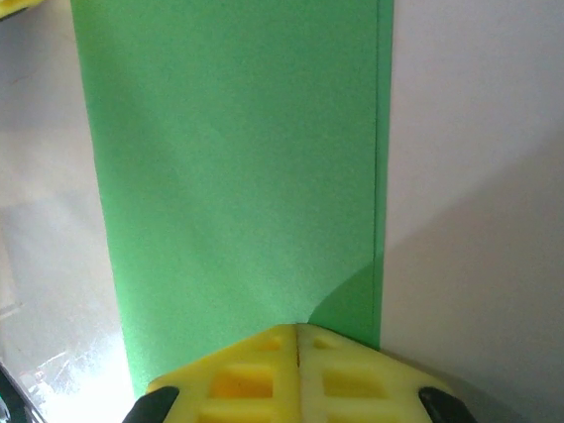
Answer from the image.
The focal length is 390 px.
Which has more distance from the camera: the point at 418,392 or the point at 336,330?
point at 336,330
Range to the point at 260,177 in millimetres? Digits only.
86
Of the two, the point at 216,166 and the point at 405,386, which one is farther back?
point at 216,166
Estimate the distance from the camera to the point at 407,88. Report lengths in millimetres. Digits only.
61
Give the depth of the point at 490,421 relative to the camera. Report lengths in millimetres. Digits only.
68
